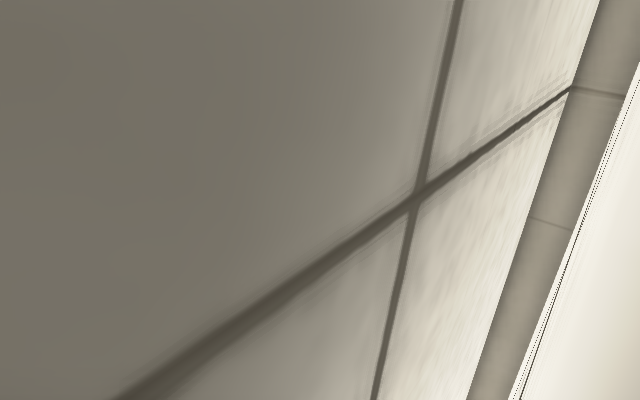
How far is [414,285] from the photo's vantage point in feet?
1.274

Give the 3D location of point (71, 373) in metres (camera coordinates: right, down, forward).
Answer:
(-0.066, 0.046, 0.119)

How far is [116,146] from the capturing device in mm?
108

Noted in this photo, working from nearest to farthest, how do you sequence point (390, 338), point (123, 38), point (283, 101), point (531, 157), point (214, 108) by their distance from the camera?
point (123, 38) < point (214, 108) < point (283, 101) < point (390, 338) < point (531, 157)

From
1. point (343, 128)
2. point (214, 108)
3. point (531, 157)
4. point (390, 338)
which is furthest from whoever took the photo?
point (531, 157)

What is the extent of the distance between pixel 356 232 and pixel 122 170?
0.503 ft

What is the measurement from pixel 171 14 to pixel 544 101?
2.283ft

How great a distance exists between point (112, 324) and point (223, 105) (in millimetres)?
69

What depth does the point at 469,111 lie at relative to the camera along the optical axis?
356mm

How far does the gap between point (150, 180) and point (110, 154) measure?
0.014 m

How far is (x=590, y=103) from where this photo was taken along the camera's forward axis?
3.021 ft

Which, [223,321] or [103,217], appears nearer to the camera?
[103,217]

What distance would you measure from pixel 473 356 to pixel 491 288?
247 mm

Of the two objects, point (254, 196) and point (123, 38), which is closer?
point (123, 38)

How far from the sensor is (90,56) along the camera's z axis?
96mm

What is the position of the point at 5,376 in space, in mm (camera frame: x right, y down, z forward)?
(-72, 41, 104)

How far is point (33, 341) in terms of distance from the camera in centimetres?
10.7

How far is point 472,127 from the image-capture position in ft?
1.245

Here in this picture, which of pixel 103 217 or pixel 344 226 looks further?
pixel 344 226

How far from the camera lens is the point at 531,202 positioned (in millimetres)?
1034

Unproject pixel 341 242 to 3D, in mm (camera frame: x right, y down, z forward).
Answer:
(11, 22, 234)

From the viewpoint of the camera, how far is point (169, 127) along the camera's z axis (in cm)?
11.9
